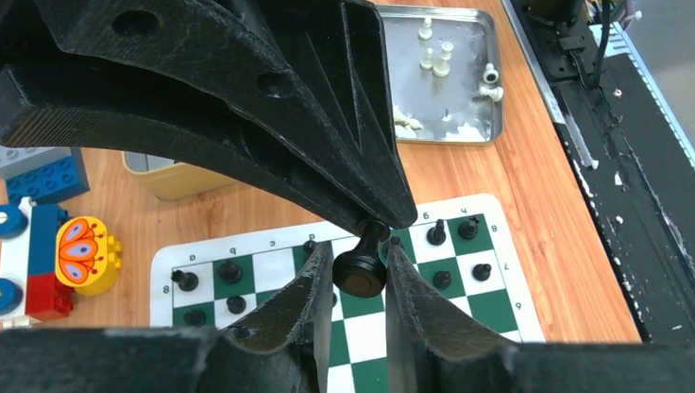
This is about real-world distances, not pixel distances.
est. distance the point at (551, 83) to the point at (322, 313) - 45.5 centimeters
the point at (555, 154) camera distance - 41.5 centimeters
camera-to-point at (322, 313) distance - 9.6 centimeters
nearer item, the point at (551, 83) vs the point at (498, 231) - the point at (498, 231)
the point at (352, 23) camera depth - 14.2 centimeters
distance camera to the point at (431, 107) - 44.0 centimeters
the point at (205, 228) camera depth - 39.6 centimeters
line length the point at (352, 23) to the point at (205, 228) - 30.3 centimeters
